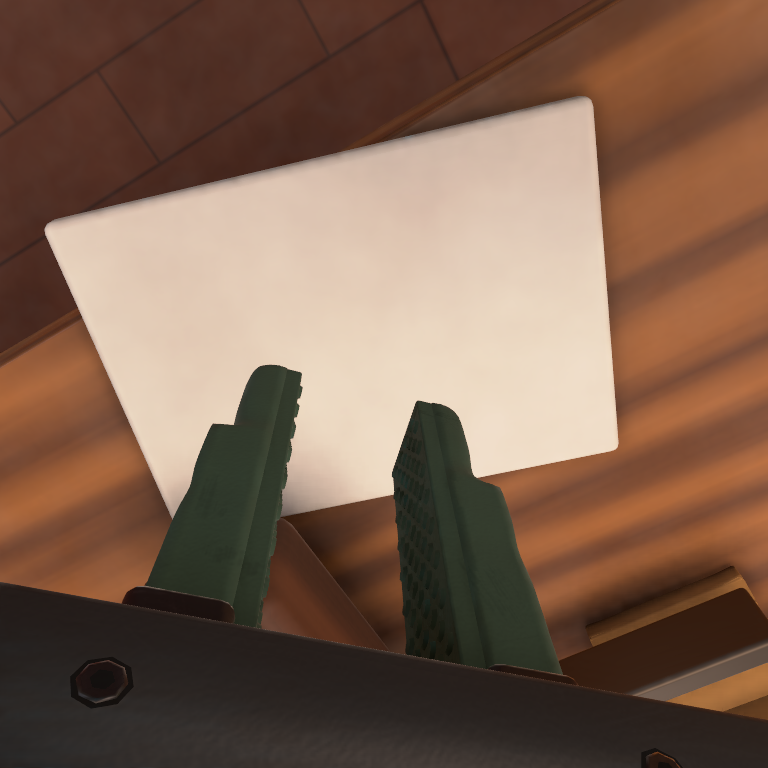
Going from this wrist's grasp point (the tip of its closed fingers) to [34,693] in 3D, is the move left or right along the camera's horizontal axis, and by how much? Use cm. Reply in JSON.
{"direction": "left", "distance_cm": 1.9}

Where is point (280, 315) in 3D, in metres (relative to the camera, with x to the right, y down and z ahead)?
(-0.044, -0.029, 0.283)

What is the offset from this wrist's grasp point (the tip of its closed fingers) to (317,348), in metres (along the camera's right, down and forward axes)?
(-0.021, -0.024, 0.138)

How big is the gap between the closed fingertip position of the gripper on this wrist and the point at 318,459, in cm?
16.7

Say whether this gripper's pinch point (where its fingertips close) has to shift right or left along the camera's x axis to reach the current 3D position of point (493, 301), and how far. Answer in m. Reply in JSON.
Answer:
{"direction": "right", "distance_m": 0.054}

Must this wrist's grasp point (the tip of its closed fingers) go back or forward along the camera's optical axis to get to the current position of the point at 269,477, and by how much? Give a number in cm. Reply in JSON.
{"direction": "back", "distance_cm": 4.4}

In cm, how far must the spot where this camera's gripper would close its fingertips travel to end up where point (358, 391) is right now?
14.8

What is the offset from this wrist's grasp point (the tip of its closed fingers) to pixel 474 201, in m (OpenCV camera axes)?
(0.044, -0.081, 0.113)

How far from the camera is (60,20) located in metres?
0.939

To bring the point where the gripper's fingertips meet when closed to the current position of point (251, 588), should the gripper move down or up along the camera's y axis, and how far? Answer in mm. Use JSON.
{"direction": "down", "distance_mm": 17}

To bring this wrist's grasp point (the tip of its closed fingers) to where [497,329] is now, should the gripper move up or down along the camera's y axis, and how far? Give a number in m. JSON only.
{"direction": "up", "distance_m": 0.032}

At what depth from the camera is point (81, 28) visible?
0.944 meters

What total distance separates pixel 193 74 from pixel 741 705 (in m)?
0.992

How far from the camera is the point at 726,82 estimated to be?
26.0cm

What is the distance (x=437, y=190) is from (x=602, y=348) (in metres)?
0.101

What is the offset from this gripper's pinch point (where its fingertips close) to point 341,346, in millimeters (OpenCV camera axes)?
(-10, -25, 138)

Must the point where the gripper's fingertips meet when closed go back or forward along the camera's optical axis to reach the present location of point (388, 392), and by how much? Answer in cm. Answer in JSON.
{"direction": "forward", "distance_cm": 14.9}

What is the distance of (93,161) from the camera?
3.354 ft

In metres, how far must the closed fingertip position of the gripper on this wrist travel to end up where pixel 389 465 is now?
0.169

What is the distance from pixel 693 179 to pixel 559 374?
0.317ft
